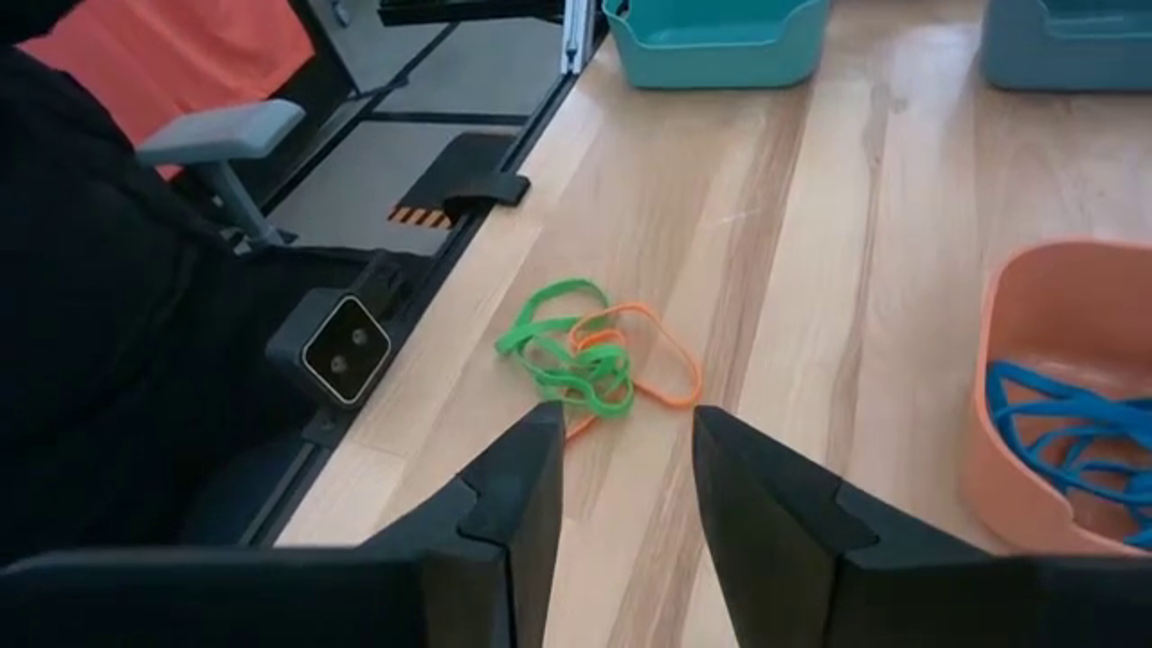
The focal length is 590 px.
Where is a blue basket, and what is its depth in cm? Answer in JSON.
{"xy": [697, 56], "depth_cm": 39.5}
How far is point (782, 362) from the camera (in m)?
0.266
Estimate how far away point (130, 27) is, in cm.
150.7
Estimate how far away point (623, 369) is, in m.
0.265
